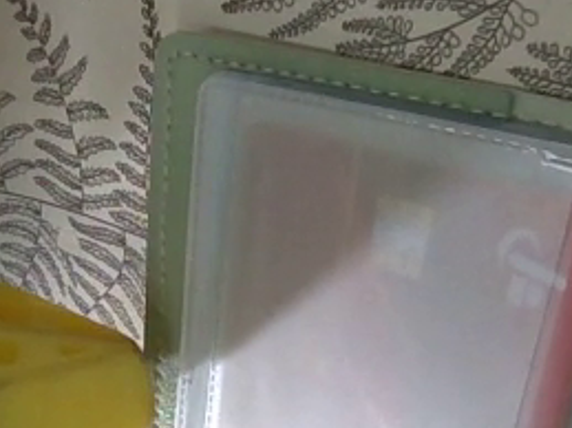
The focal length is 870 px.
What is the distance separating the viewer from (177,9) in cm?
14.8

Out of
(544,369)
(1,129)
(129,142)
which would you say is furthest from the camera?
(1,129)

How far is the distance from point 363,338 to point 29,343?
0.05m

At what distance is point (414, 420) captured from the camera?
0.417ft

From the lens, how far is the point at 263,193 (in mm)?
132

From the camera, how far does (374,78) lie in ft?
0.43

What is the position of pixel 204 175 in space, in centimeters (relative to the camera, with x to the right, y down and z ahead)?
(-1.3, -0.6, 13.8)

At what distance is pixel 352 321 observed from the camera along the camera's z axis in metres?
0.13

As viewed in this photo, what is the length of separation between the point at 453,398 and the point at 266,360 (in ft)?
0.11

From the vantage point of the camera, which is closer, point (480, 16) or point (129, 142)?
point (480, 16)

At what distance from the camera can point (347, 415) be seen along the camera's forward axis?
0.13 meters

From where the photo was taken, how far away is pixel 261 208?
13.3 cm

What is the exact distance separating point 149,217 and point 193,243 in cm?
2.3

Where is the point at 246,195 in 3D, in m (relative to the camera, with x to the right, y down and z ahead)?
(-0.006, -0.003, 0.134)

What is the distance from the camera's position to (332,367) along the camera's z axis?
0.437ft

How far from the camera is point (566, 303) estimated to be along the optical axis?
11.1 cm

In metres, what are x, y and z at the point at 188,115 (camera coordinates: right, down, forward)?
(-0.017, -0.017, 0.148)

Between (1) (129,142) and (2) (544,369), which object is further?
(1) (129,142)

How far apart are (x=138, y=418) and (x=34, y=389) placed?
0.085 ft

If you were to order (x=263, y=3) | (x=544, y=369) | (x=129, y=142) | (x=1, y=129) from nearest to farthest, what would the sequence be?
(x=544, y=369)
(x=263, y=3)
(x=129, y=142)
(x=1, y=129)

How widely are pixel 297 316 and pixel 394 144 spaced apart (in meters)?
0.03

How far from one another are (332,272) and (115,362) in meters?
0.04

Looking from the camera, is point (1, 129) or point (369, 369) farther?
point (1, 129)
